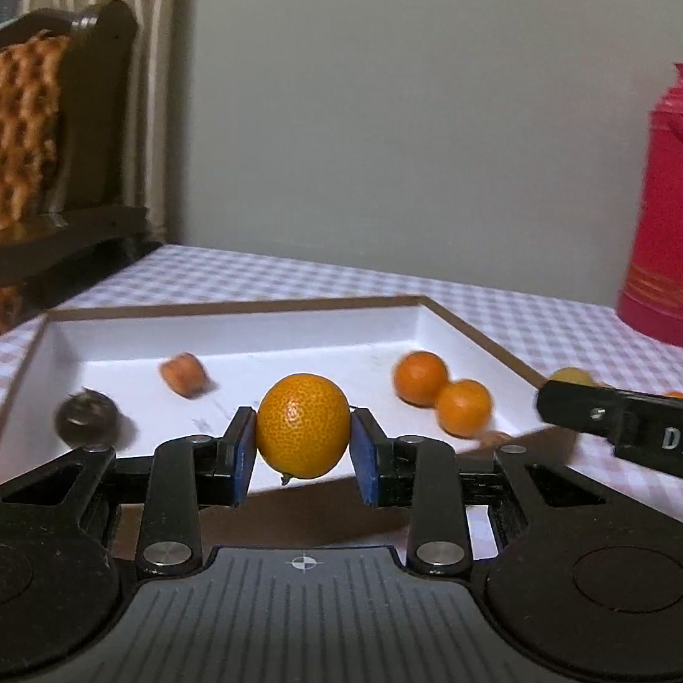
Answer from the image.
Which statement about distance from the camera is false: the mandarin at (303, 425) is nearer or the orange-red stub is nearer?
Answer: the orange-red stub is nearer
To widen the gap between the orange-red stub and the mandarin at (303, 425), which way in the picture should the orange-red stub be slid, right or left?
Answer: left
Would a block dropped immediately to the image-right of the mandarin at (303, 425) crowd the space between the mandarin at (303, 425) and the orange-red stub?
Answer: no
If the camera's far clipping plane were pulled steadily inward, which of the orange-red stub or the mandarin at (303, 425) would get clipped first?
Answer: the orange-red stub
